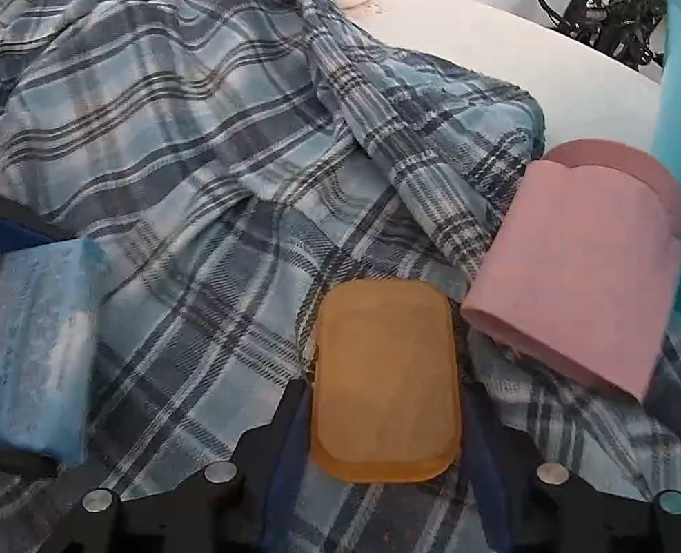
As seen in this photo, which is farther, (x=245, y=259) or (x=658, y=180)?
(x=245, y=259)

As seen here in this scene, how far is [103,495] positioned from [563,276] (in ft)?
0.406

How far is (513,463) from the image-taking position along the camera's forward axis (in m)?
0.079

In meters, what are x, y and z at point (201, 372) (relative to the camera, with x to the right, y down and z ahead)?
(-0.049, 0.033, 0.140)

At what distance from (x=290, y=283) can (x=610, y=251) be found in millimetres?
109

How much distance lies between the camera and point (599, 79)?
236mm

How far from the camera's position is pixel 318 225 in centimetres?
17.0

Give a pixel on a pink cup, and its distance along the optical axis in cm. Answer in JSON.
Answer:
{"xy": [584, 265], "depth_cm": 10.3}

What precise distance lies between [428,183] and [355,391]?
0.262 ft

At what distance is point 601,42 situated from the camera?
1.148 meters

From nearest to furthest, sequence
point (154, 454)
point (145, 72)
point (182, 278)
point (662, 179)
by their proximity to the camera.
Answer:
1. point (662, 179)
2. point (154, 454)
3. point (182, 278)
4. point (145, 72)

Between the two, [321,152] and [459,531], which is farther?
[321,152]

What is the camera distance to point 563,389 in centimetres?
10.3

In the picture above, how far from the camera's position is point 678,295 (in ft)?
0.391

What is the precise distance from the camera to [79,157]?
18.0 cm

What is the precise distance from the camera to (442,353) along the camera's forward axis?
11.6 cm

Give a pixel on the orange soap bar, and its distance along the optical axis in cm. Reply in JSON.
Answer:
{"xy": [387, 379], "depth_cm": 11.5}

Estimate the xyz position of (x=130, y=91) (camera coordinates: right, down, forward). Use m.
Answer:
(-0.110, -0.095, 0.185)

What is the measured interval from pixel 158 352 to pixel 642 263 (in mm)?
164
